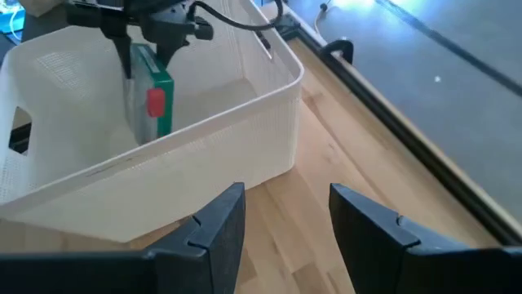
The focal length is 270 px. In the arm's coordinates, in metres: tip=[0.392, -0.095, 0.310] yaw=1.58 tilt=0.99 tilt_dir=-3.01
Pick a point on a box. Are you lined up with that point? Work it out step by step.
Box: at (152, 103)
Spot straight below the gripper: (317, 293)
Gap right in the image ≈ -0.185 m
Gap up in the image ≈ 0.201 m
Image right, in the arm's axes = (cos(yaw), sin(yaw)) = (cos(1.58), sin(1.58)) = (-0.009, 1.000)
Image up, in the arm's axes = (-sin(yaw), cos(yaw)) = (-1.000, -0.009)
Move = gap right × image right + gap up × image up = -0.185 × (-0.009, 1.000) + 0.201 × (-1.000, -0.009) = (-0.199, -0.187) m
Goal = tip + move = (0.392, -0.095) + (-0.199, -0.187) = (0.193, -0.282) m
Distance to move = √((-0.199)² + (-0.187)²) = 0.273 m
Lined up (within 0.02 m)? 0.273 ≥ 0.02, so no
